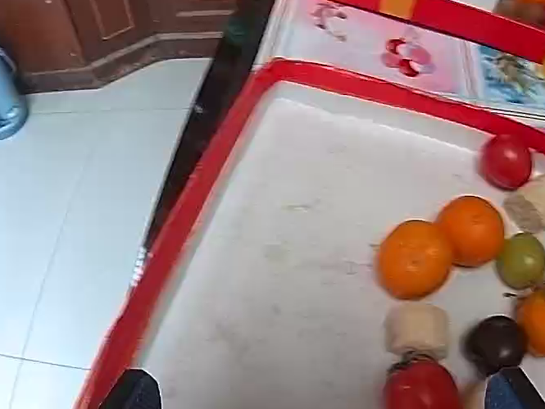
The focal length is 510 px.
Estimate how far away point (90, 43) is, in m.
1.34
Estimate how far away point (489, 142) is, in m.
0.28
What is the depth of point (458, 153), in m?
0.30
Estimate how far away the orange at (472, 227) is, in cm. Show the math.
Physical size: about 3.5 cm
Edge pixels: (458, 196), (488, 261)
Apparent size = sqrt((488 - 458)^2 + (261 - 196)^2) = 72 px
Depth = focal length * physical size / apparent size = 510 * 3.5 / 72 = 24.8 cm
